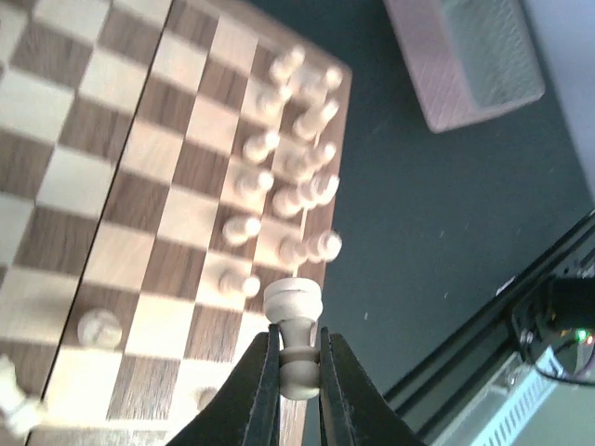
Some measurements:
| distance the point at (81, 239) to the point at (81, 323) (centimetres) | 4.1 |
| farther object (the point at (447, 308) | the point at (260, 251)) | point at (447, 308) |
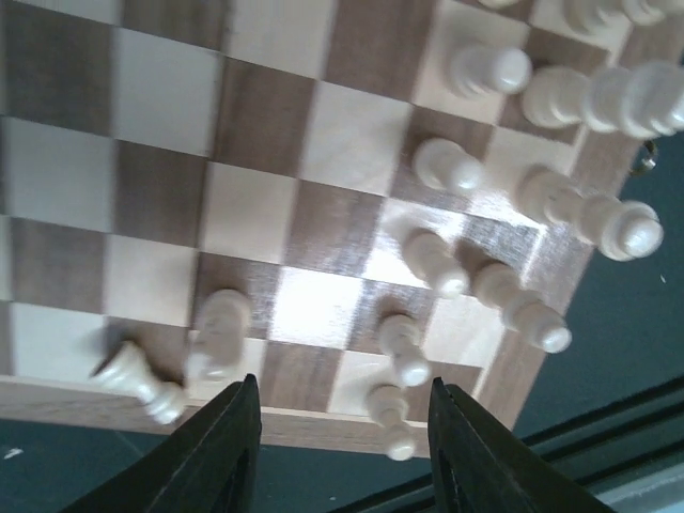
| distance the point at (335, 434) to the point at (26, 360) (centimetres) | 12.0 |
| farther object (the point at (26, 360) | the point at (335, 434)) | point at (335, 434) |
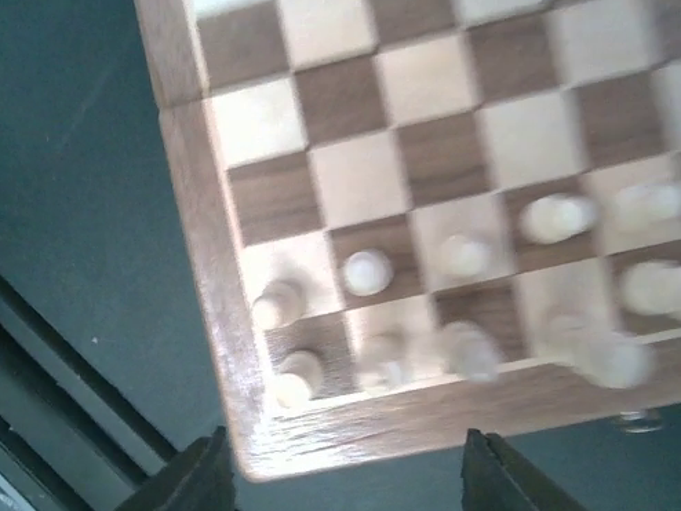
| distance the point at (568, 354) to the point at (76, 408) (centimetres) | 19.8 |
| farther object (the point at (412, 68) | the point at (18, 398)) | point at (18, 398) |
